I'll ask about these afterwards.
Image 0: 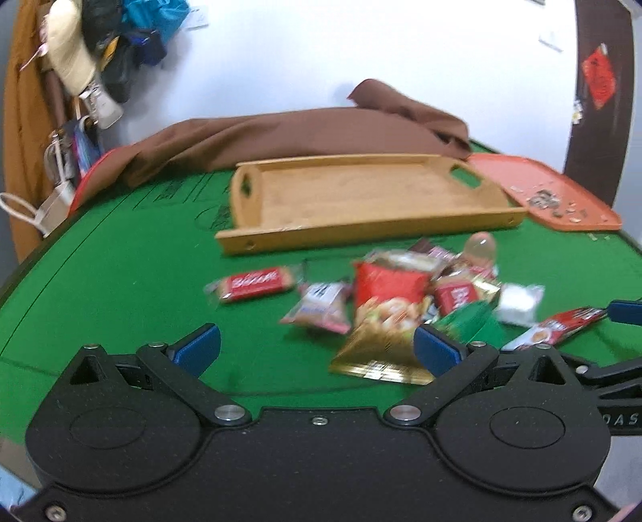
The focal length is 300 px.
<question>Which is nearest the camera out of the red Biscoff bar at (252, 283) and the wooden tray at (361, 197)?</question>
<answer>the red Biscoff bar</answer>
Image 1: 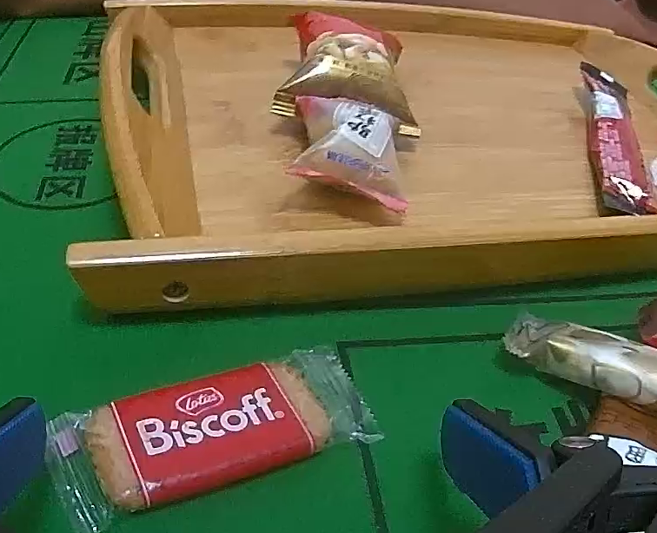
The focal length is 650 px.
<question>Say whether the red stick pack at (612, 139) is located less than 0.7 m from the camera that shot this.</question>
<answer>yes</answer>
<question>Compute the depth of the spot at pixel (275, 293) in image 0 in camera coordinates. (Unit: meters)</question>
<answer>0.246 m</answer>
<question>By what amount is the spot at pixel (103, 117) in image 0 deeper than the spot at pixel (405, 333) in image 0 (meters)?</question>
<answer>0.421 m</answer>
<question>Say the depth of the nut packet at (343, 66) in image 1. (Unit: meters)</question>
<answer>0.269 m</answer>
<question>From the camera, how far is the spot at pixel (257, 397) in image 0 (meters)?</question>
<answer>0.164 m</answer>
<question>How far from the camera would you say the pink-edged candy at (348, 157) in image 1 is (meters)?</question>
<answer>0.232 m</answer>
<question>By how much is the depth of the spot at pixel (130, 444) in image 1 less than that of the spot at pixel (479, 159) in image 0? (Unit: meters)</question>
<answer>0.446 m</answer>
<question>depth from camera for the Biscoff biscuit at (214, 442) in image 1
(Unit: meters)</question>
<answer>0.160 m</answer>
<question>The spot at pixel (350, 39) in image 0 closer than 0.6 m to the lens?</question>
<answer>no</answer>
